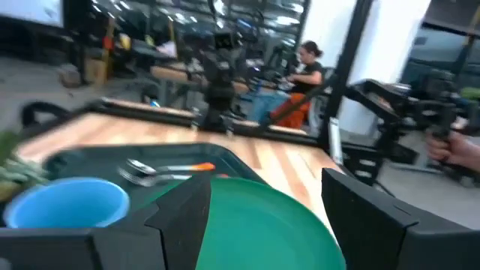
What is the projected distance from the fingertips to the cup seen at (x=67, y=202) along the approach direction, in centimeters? 9.4 centimeters
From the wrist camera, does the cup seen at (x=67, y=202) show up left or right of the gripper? Left
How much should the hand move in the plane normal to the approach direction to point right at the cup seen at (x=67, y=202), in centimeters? Left by 17.4 centimeters; down by 8.0 centimeters
